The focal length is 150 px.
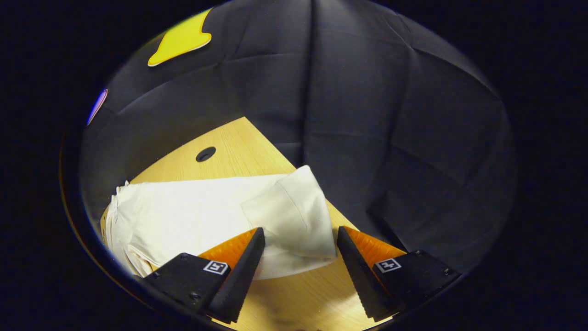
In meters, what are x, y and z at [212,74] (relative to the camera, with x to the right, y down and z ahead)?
(-0.216, -0.282, 0.260)

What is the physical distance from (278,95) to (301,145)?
0.23 m

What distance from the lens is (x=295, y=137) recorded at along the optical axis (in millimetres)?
528

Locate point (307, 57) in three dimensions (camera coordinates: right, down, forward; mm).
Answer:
(36, -361, 303)

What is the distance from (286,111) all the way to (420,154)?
0.46 metres

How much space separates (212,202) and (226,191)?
0.03 m

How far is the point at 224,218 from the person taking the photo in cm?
17.0

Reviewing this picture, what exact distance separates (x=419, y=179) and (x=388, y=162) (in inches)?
5.62

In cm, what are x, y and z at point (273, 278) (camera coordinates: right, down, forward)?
(-2.3, 12.9, 11.1)

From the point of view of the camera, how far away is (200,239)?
14.5 cm

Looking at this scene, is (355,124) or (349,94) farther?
(355,124)

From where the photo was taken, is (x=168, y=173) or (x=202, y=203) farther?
(x=168, y=173)

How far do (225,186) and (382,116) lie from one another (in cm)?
43.5

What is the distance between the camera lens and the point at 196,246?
137mm

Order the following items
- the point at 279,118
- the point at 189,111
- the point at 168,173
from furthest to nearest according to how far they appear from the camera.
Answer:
the point at 279,118 > the point at 189,111 > the point at 168,173

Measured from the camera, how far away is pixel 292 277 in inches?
4.45

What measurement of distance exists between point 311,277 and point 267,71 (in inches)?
20.03

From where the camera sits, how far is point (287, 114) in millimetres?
457

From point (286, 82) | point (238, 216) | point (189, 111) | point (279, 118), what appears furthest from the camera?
point (279, 118)

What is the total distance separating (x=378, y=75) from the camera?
0.26 metres

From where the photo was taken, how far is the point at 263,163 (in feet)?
0.80

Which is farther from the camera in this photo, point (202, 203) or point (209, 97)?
point (209, 97)

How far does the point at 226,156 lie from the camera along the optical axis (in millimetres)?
270
